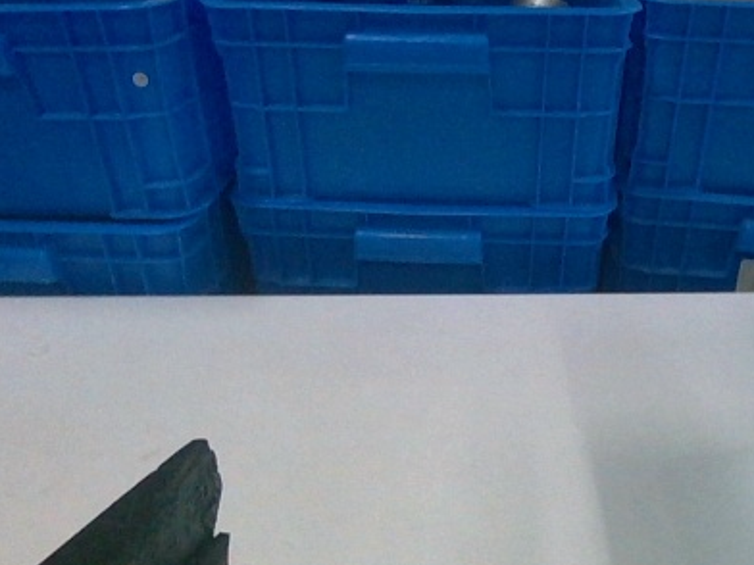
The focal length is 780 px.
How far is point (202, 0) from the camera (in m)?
0.550
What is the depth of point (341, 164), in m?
0.611
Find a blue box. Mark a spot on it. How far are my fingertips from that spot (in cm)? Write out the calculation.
Where the fingertips would meet: pixel (544, 451), depth ≈ 10.0 cm
Blue box: pixel (472, 100), depth ≈ 57.8 cm
Ahead = object depth - fingertip depth = 57.8 - 10.0 = 47.8 cm
Right of the fingertips ≈ -1.2 cm
Down from the fingertips ≈ -15.2 cm
Total distance = √(ahead² + right² + down²) = √(47.8² + (-1.2)² + (-15.2)²) = 50.2 cm
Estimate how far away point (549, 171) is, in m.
0.610
